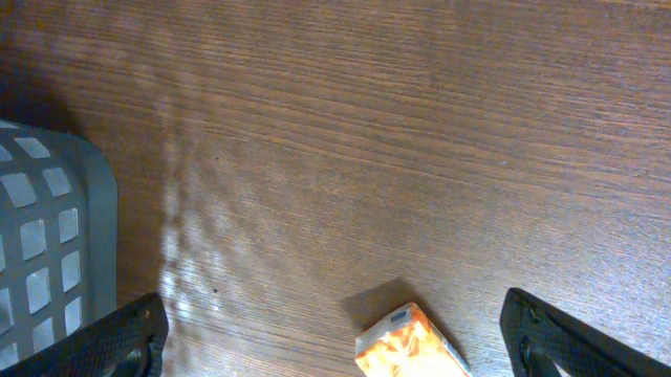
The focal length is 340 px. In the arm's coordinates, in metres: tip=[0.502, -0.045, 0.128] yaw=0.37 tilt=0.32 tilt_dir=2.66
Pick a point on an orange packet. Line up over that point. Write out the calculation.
Orange packet: at (404, 349)
Where the gripper would land: (377, 197)
Offset right in the image ≈ 0.023 m
Offset up in the image ≈ -0.094 m
Image right, in the arm's axes = (cos(yaw), sin(yaw)) = (cos(0.37), sin(0.37)) = (0.932, 0.362)
Image up, in the arm's axes = (-sin(yaw), cos(yaw)) = (-0.362, 0.932)
Move = offset right × image right + offset up × image up = 0.023 × (0.932, 0.362) + (-0.094) × (-0.362, 0.932) = (0.055, -0.079) m
New position = tip + move = (0.502, -0.045) + (0.055, -0.079) = (0.557, -0.124) m
Distance to move = √(0.055² + (-0.079)²) = 0.096 m
Lined up already (within 0.02 m)? 0.096 ≥ 0.02, so no
